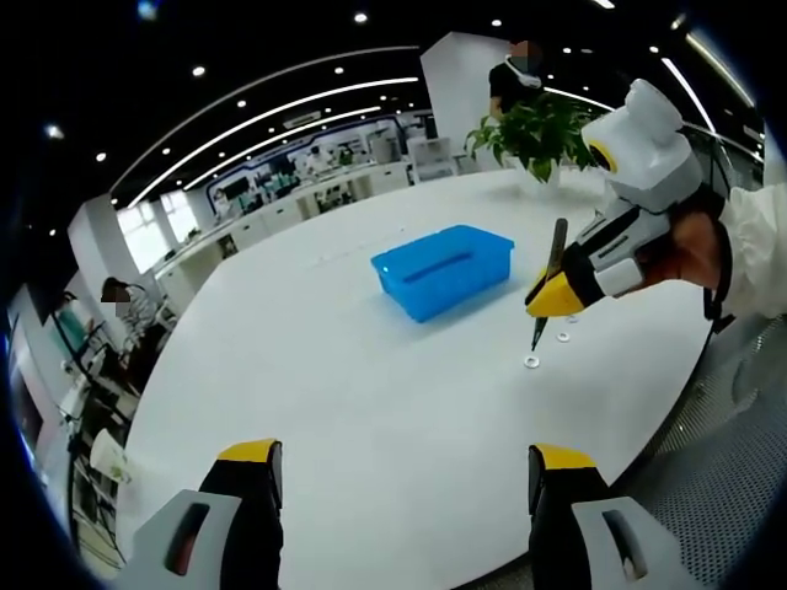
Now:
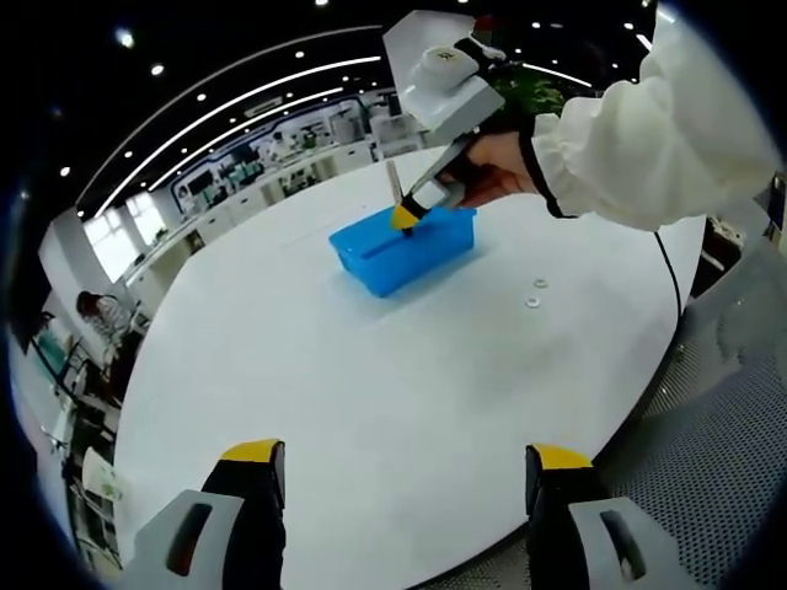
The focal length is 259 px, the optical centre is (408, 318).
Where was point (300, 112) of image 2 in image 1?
[338, 128]
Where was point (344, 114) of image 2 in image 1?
[382, 134]
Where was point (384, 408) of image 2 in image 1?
[415, 429]
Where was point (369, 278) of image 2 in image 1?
[408, 302]
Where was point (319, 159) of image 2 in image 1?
[355, 176]
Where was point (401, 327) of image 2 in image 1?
[436, 352]
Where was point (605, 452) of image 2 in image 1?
[617, 485]
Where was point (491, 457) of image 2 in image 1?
[514, 482]
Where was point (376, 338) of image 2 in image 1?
[412, 361]
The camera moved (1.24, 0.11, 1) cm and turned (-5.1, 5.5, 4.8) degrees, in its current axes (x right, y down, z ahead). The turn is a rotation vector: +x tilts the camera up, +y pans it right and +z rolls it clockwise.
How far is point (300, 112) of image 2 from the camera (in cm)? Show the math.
In image 1: (338, 128)
Lens distortion: too large to triangulate
Depth by eye ~ 367.0 cm
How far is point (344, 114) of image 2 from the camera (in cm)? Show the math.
In image 1: (382, 134)
Lens distortion: too large to triangulate
Depth by eye ~ 402.6 cm
